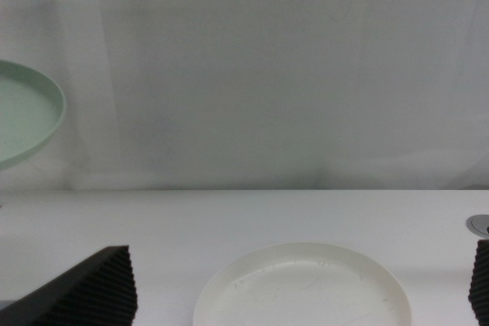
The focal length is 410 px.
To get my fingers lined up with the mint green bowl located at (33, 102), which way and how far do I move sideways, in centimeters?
left: 28.3 cm

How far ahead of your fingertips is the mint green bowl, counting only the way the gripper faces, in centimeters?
about 33.3 cm

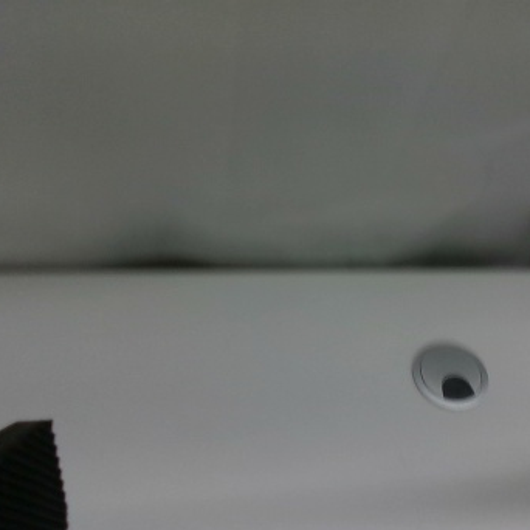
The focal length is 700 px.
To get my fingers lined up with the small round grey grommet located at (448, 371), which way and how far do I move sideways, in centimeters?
right: 8.4 cm

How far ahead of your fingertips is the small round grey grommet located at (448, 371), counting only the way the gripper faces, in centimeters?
about 36.5 cm

